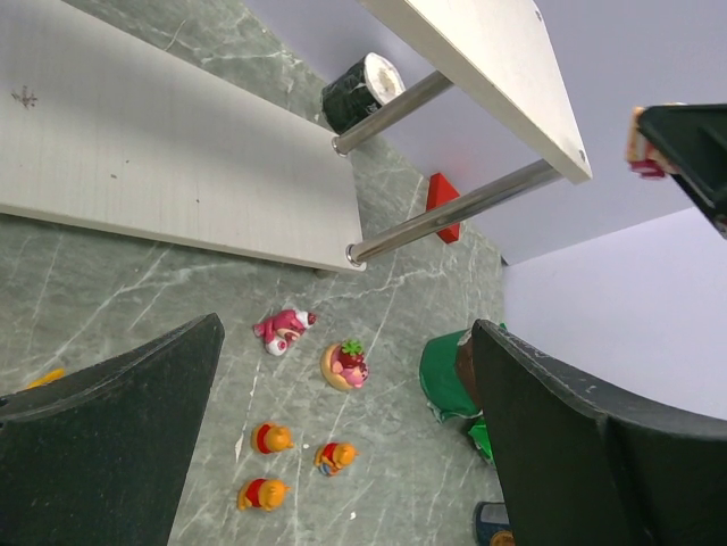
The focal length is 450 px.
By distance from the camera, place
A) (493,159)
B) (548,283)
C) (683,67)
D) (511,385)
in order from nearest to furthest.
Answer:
(511,385), (683,67), (493,159), (548,283)

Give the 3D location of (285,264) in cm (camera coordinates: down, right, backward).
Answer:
(-1.4, -9.7, -56.6)

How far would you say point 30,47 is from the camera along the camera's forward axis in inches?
13.61

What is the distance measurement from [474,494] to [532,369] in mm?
719

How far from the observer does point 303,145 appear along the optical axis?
55.8 cm

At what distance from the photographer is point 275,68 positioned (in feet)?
2.18

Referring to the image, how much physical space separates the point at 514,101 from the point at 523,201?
2.361 feet

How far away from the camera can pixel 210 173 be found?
43.9 centimetres

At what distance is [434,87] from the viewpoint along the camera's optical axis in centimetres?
50.2

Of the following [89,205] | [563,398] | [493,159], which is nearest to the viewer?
[563,398]

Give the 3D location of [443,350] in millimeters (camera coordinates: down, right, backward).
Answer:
(116, 127, -691)

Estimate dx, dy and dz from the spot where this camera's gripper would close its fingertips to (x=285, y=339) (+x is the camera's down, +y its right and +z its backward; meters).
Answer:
(0.054, -0.079, -0.349)

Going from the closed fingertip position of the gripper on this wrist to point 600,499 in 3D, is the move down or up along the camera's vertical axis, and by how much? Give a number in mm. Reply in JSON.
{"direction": "down", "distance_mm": 18}

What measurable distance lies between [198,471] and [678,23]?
82.6 cm

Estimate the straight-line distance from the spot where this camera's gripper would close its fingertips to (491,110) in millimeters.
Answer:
197

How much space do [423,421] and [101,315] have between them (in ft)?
1.55

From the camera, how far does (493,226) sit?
1031 mm

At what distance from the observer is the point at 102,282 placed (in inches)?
15.62

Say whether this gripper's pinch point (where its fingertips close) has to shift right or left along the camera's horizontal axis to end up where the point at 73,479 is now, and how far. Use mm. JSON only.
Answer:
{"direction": "left", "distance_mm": 43}

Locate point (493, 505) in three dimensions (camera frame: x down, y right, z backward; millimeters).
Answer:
(365, 209, -701)

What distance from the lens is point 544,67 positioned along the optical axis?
1.252 ft

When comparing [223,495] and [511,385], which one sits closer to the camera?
[511,385]

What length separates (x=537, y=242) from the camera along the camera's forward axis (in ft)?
3.43

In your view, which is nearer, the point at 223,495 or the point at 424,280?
the point at 223,495

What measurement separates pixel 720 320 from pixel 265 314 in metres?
0.78

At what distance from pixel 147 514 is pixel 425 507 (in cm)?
60.6
